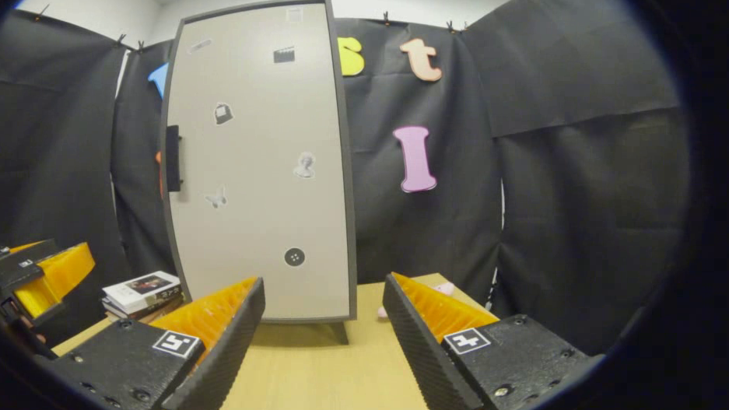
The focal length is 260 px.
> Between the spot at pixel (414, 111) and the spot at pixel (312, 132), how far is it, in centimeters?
about 70.9 centimeters
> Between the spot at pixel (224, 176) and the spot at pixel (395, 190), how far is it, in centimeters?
about 71.5 centimeters
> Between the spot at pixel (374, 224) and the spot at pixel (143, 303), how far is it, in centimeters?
about 89.4 centimeters
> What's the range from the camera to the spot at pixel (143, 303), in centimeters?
about 44.5 centimeters
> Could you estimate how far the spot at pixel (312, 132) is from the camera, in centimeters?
about 43.2 centimeters
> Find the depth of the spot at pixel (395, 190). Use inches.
about 39.9 inches
